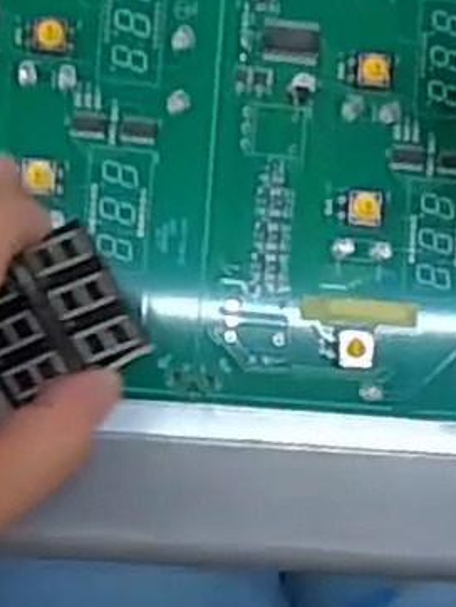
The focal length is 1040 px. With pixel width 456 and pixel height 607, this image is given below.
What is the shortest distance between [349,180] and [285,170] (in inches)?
0.82

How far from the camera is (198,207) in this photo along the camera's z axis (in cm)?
32.5

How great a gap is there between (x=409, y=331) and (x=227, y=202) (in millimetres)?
71

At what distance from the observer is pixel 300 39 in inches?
13.13

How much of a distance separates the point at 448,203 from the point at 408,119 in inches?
1.17

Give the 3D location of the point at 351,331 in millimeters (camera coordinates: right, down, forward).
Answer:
(38, 9, 330)

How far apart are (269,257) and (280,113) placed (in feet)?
0.150

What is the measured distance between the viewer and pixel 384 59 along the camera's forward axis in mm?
335

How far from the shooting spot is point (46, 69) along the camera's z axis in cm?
31.9

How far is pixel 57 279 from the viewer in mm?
261

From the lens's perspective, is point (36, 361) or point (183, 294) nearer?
point (36, 361)

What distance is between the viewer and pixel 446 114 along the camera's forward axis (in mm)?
340

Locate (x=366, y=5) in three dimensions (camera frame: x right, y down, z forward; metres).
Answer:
(0.044, -0.095, 0.338)

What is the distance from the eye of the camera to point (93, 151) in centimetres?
32.0

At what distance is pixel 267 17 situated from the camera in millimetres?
333

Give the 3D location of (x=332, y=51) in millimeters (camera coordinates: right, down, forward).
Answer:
(33, -80, 335)

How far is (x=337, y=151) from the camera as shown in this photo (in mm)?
334

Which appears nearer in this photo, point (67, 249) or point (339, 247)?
point (67, 249)

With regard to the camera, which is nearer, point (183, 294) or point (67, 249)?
point (67, 249)

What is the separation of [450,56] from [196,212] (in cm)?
9.7
